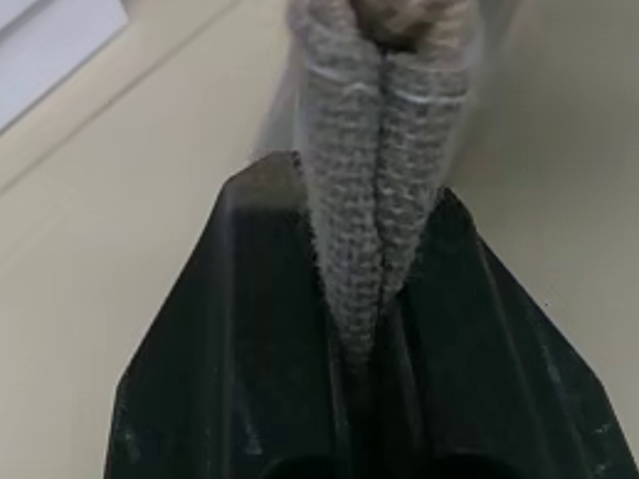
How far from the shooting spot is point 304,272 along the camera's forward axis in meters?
0.072

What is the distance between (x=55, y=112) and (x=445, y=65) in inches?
11.06

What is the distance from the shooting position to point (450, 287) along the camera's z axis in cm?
6.9

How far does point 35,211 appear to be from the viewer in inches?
10.79

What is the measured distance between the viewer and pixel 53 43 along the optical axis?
0.336 m

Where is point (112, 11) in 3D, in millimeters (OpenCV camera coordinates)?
(-78, -86, 355)

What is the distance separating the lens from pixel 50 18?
0.334 m

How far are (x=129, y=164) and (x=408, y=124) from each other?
221mm

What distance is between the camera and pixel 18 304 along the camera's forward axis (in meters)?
0.240

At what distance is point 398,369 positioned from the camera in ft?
0.217

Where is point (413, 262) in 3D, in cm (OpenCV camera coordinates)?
(0.6, 0.2, 7.0)

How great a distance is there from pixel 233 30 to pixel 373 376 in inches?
10.45

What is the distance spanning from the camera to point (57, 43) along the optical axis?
1.109ft

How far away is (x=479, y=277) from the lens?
0.229ft

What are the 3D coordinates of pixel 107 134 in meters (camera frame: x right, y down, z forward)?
(-0.066, -0.032, 0.296)
